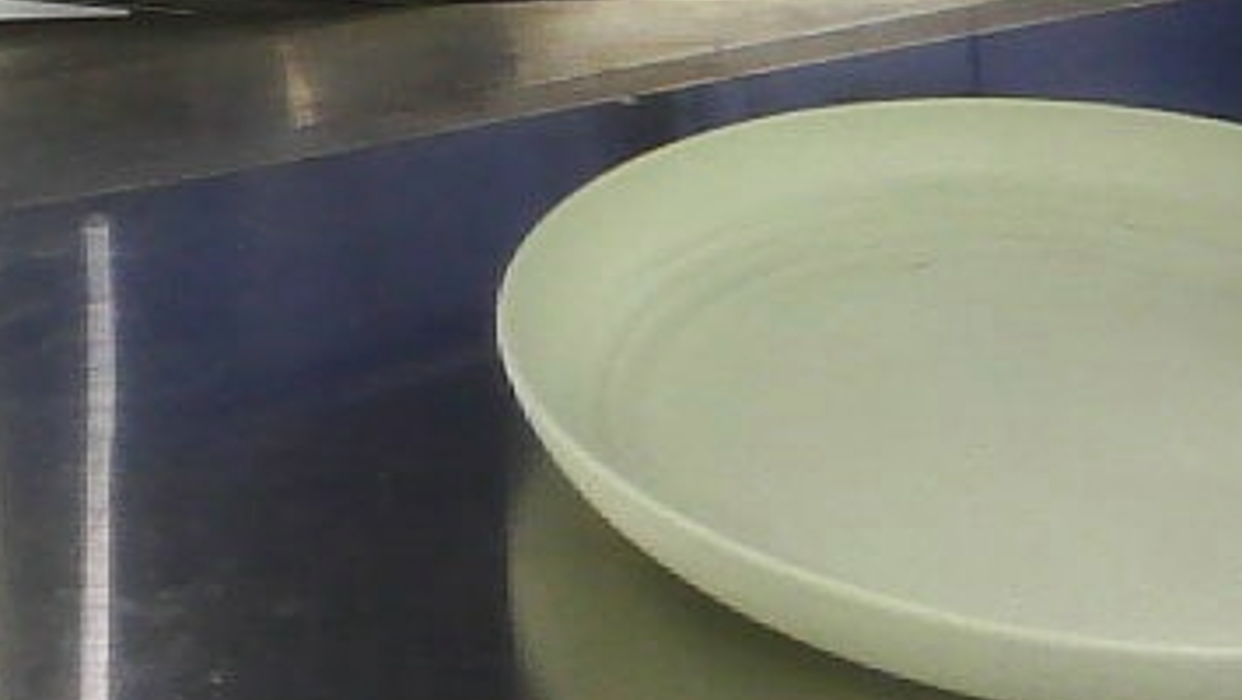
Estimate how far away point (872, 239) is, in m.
0.43
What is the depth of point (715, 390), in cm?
36.7
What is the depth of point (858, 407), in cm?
35.6
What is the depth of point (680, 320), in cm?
39.5
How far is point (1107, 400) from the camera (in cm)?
35.5
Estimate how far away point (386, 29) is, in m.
0.65
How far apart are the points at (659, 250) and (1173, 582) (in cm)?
15.1
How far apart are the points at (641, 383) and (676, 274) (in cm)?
4.7
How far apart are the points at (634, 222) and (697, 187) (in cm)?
2.4
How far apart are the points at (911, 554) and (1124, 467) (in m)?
0.05
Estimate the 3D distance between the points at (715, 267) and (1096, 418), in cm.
10.2
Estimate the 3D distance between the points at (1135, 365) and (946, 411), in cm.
4.6
